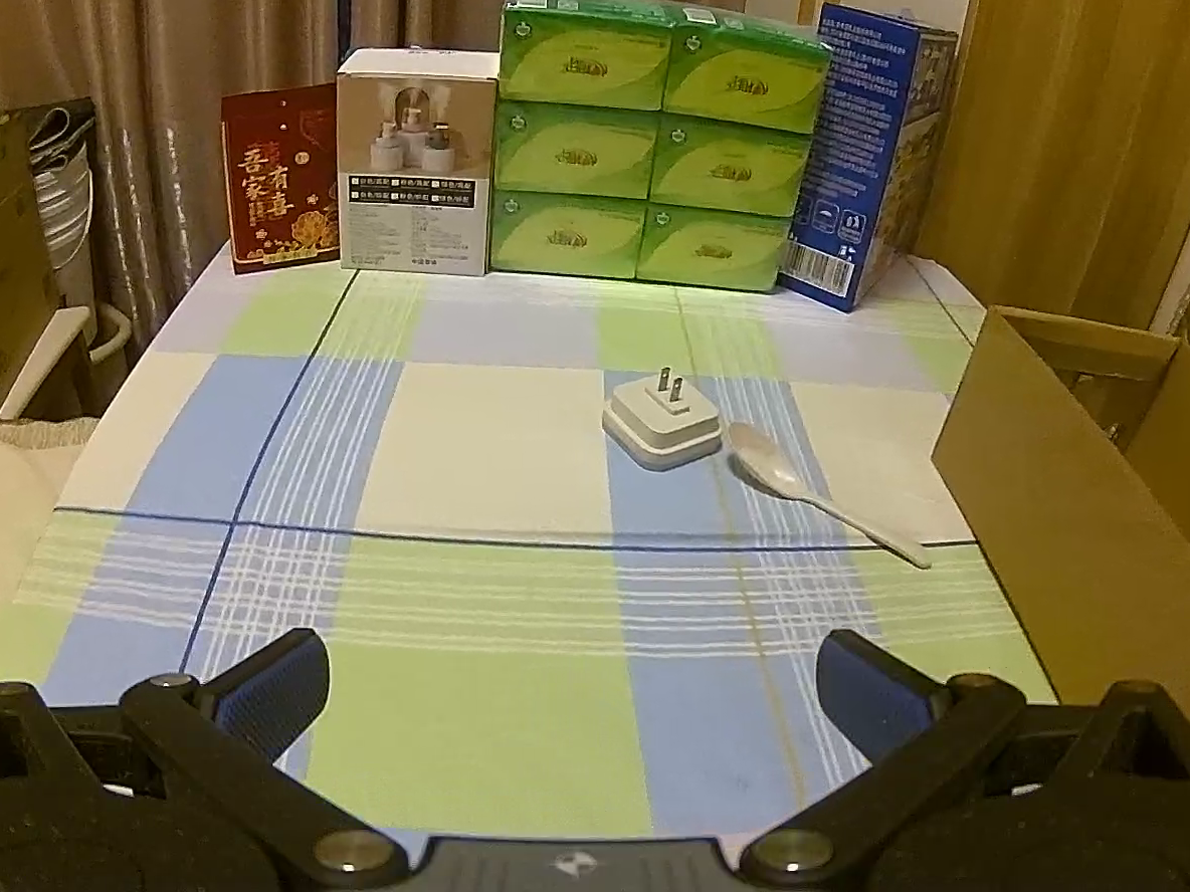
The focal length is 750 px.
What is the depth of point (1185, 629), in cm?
25.3
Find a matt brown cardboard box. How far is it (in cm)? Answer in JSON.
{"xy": [1100, 461], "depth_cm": 32.4}
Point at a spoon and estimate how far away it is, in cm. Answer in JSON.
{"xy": [759, 456], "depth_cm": 47.1}
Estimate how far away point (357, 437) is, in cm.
47.2
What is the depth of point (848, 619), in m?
0.392
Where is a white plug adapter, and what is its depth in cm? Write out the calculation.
Location: (658, 416)
Edge pixels: (613, 438), (711, 403)
Size in pixels = √((711 − 613)² + (438 − 403)²) = 104 px
Physical size ≈ 6.9 cm
Distance = focal length × physical size ÷ size in pixels = 750 × 6.9 ÷ 104 = 49.8 cm
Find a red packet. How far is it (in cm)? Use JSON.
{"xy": [278, 139], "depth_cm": 55.3}
